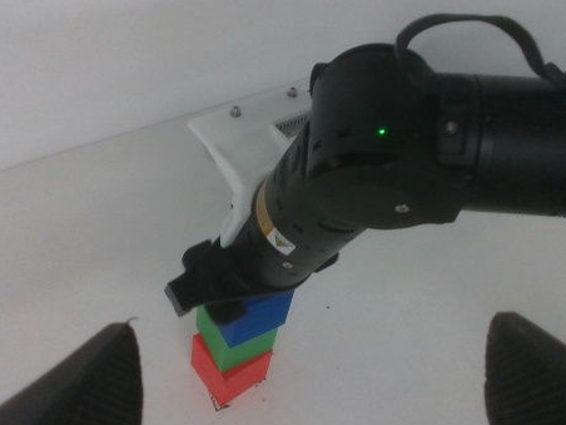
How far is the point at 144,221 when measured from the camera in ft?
2.072

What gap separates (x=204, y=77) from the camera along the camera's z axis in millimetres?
740

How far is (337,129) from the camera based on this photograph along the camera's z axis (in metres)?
0.221

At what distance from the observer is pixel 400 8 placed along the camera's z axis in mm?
878

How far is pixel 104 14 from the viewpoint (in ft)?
1.976

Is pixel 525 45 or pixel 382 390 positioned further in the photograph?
pixel 382 390

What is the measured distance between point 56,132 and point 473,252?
0.503 meters

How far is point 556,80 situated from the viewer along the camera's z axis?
0.702 ft

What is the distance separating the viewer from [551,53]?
0.967 meters

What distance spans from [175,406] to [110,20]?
399 mm

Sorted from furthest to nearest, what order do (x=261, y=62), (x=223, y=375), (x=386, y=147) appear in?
1. (x=261, y=62)
2. (x=223, y=375)
3. (x=386, y=147)

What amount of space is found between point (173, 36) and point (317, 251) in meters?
0.461

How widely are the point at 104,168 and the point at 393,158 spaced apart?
0.532m

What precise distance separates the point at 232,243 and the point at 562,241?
1.656 feet

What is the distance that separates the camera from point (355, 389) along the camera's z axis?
525 millimetres

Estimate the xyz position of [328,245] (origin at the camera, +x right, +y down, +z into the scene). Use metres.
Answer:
(0.023, 0.017, 0.287)

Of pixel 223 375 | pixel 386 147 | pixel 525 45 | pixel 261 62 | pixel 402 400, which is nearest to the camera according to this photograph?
pixel 386 147

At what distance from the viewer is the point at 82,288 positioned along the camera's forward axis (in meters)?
0.565

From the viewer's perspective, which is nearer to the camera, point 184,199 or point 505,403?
point 505,403

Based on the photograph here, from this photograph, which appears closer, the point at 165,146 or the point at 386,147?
the point at 386,147

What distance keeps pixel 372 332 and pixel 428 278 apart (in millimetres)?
101

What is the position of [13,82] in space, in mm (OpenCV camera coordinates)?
(-277, -134, 595)

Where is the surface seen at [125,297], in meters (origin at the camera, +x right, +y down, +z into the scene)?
(-0.155, 0.084, 0.564)
